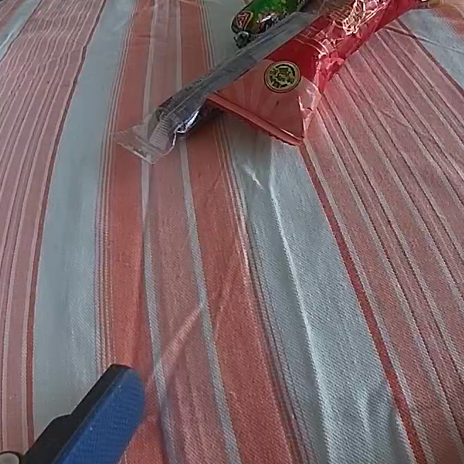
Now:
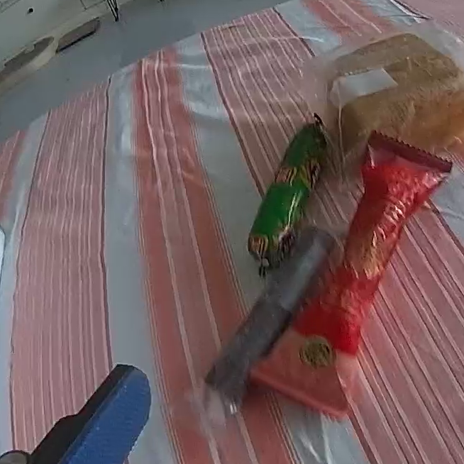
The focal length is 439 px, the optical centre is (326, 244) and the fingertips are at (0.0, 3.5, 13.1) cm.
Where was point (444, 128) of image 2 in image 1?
out of view
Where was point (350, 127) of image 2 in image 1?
out of view
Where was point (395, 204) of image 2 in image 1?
out of view
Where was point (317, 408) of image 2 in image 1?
[269, 134]
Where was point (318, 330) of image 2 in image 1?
[287, 58]
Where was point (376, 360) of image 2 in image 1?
[338, 115]
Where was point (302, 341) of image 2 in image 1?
[269, 65]
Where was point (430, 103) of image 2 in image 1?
out of view
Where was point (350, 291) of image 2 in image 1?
[326, 34]
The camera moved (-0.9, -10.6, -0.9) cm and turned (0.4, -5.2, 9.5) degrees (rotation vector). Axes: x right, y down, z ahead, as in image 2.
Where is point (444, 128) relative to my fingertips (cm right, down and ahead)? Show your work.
Match in image 1: out of view, so can't triangulate
Estimated depth ≈ 23.7 cm
Right of the camera ≈ 6.7 cm
Down from the camera ≈ -6.6 cm
From the fingertips = (right, down, depth) - fingertips = (6.7, -6.6, 23.7) - (0.0, 3.5, 13.1) = (6.7, -10.1, 10.6) cm
Between the fingers? no
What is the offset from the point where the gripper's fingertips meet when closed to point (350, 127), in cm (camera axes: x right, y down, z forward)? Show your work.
Match in image 1: out of view, so can't triangulate
Estimated depth ≈ 22.6 cm
Right of the camera ≈ 1.3 cm
Down from the camera ≈ -6.2 cm
From the fingertips = (right, down, depth) - fingertips = (1.3, -6.2, 22.6) - (0.0, 3.5, 13.1) = (1.3, -9.7, 9.5) cm
Between the fingers? no
